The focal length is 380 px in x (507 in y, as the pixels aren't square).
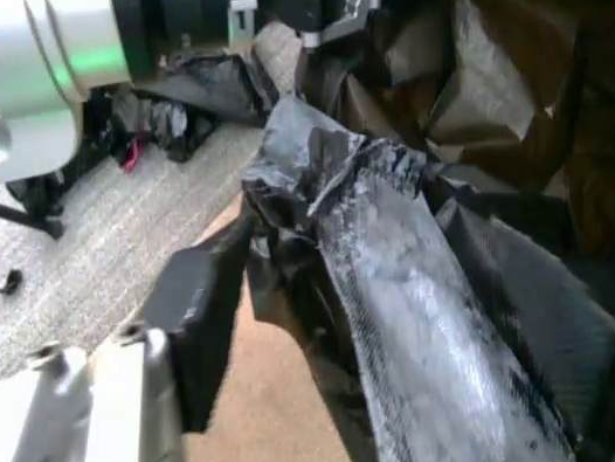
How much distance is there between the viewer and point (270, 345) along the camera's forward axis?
24.84 inches

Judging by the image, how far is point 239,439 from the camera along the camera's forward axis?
57.6 centimetres

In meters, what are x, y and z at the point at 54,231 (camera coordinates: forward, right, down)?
(0.856, -0.555, 0.000)

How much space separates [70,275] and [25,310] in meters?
0.102

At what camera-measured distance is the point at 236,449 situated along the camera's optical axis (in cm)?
57.1

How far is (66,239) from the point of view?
855 millimetres

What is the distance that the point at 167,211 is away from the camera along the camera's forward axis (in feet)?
2.691

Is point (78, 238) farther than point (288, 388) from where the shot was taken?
Yes

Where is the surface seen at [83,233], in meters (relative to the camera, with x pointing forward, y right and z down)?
(0.850, -0.488, 0.004)

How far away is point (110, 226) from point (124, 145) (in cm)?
14.3

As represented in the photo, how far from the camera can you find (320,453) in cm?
54.0

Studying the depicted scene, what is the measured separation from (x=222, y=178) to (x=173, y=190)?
0.368ft

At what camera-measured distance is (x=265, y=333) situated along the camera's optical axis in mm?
640

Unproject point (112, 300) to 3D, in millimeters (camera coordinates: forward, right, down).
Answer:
(751, -376, 100)

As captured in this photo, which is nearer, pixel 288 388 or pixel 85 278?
pixel 288 388

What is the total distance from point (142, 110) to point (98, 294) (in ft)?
1.010

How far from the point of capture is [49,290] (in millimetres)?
805

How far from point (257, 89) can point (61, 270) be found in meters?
0.505

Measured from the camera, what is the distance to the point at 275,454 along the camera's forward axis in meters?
0.554

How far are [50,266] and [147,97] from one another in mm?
341
